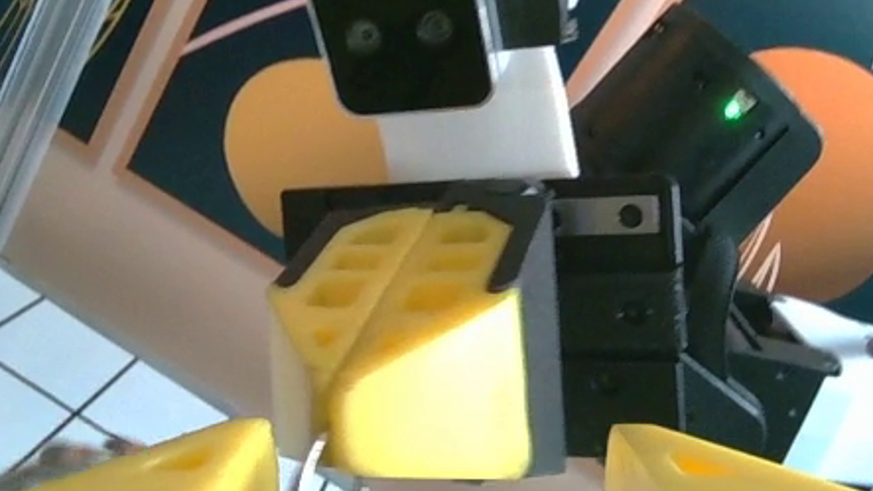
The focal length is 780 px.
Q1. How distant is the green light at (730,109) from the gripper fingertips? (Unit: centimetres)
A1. ~18.7 centimetres

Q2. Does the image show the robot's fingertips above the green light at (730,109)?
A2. no

